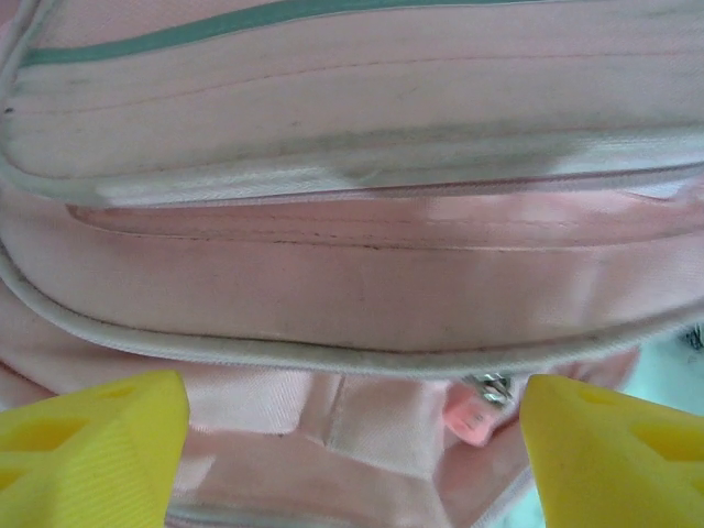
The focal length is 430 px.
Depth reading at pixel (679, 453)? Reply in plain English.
6.8cm.
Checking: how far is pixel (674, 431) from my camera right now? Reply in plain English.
About 6.9cm.
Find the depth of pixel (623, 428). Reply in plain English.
I'd say 6.8cm.
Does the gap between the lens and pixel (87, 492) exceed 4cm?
yes
